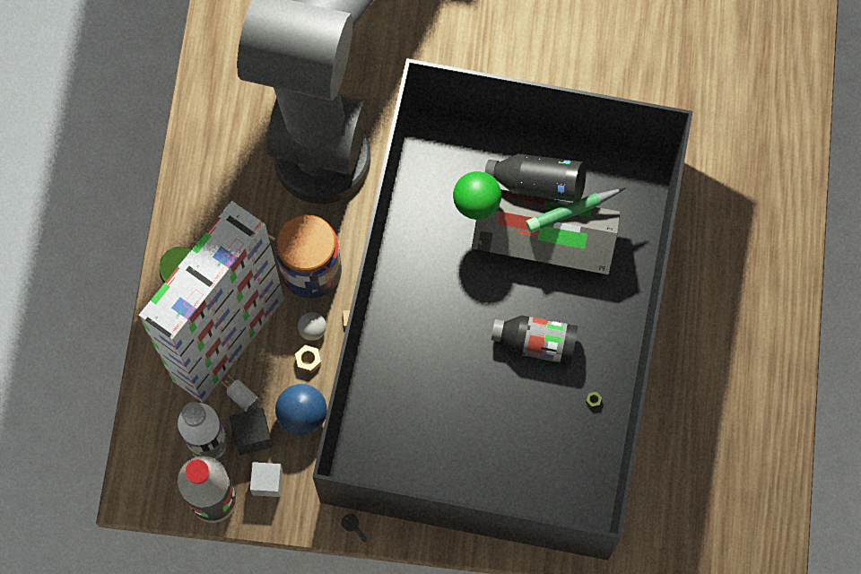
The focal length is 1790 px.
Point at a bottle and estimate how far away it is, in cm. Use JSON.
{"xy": [202, 430], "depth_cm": 234.2}
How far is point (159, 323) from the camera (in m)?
2.20
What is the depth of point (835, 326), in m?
3.32
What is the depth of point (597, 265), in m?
2.50
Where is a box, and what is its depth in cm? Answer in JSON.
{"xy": [551, 242], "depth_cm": 249.0}
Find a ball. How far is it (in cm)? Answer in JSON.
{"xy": [311, 326], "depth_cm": 248.8}
